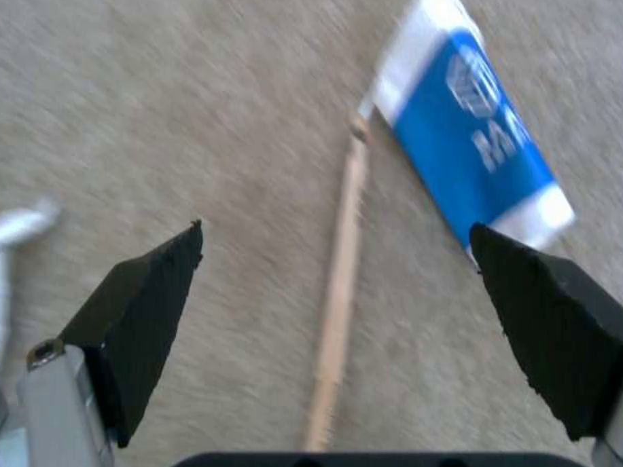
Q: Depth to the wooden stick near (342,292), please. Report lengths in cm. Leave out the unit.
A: 21.2
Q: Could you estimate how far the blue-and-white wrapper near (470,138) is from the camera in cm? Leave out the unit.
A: 19.6
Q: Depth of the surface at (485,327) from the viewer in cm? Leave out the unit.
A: 21.6
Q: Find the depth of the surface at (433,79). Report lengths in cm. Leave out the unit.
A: 20.3
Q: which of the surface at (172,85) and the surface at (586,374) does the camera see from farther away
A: surface at (172,85)
